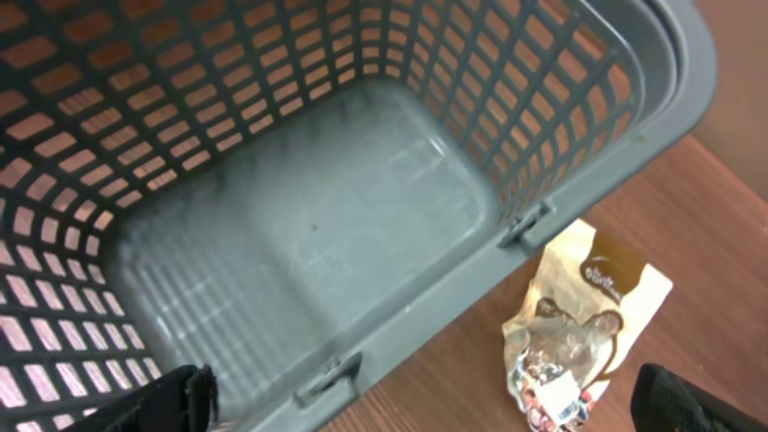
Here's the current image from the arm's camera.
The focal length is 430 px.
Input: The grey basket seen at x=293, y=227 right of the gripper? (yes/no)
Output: no
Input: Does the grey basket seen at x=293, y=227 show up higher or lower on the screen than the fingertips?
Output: higher
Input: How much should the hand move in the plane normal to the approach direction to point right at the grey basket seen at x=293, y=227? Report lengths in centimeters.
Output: left by 12.8 cm, down by 10.8 cm
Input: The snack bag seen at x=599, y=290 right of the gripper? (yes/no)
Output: yes
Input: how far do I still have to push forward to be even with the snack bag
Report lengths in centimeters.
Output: 29.5 cm
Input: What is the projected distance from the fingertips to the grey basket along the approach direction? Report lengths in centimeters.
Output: 31.9 cm
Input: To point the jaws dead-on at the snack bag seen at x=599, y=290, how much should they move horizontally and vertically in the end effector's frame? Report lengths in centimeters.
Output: right by 18.3 cm, down by 16.8 cm
